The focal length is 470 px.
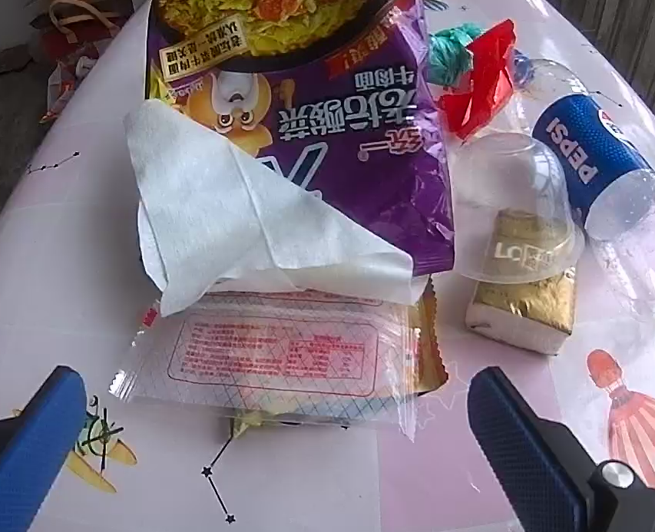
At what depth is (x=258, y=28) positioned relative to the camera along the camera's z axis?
0.777 ft

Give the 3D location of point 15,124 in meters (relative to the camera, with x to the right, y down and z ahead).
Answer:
(-0.958, -0.436, 1.183)

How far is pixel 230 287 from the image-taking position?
0.197 m

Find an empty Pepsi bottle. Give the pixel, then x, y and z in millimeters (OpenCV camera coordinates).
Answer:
[616,181], at (166, -45, 229)

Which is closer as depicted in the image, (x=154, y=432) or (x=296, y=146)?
(x=154, y=432)

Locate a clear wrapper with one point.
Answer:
[279,356]

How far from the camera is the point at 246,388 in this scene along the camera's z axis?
0.193 m

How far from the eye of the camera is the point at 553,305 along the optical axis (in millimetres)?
213

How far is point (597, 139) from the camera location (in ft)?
0.807

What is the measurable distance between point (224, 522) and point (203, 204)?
0.150m

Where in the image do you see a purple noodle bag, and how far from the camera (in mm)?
(310, 87), 231 mm

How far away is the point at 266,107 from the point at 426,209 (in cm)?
10.2

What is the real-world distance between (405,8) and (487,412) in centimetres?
19.0

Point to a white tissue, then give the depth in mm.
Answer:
(225, 204), 229 mm

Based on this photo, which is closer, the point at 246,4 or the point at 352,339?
the point at 352,339

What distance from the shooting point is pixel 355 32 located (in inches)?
8.53

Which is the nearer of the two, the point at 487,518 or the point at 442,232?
the point at 487,518

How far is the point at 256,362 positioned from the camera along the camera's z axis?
0.203m

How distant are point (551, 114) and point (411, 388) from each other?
0.202m

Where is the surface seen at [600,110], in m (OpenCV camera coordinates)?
(0.185, -0.099, 0.264)

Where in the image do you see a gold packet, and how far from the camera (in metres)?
[524,295], 0.217 metres

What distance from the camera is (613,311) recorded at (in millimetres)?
243

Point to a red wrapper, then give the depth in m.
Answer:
[483, 81], 0.298 m
